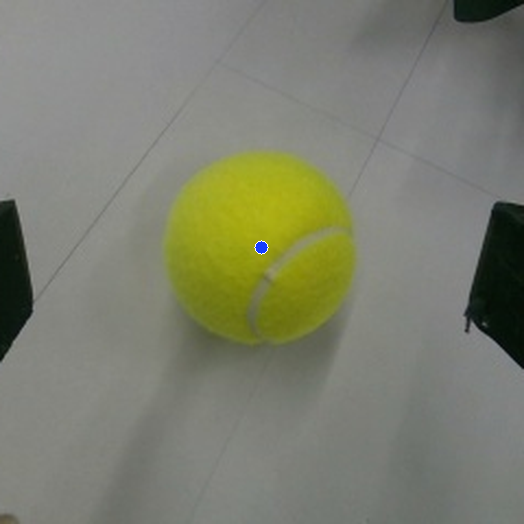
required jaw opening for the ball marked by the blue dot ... 6.1 centimeters.
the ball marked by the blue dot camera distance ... 13.8 centimeters.
